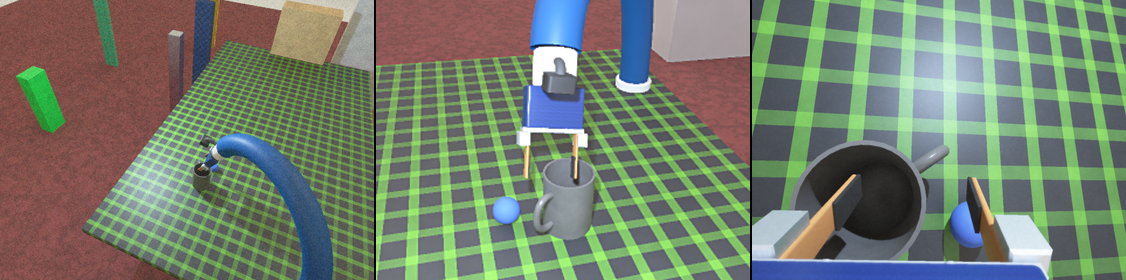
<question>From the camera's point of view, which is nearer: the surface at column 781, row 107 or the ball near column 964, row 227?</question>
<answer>ball near column 964, row 227</answer>
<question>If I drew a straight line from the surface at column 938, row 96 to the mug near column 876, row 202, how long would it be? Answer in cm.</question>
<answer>13.9</answer>
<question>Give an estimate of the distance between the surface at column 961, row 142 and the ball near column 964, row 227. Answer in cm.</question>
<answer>9.6</answer>
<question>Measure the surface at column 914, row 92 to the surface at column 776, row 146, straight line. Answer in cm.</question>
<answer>15.4</answer>
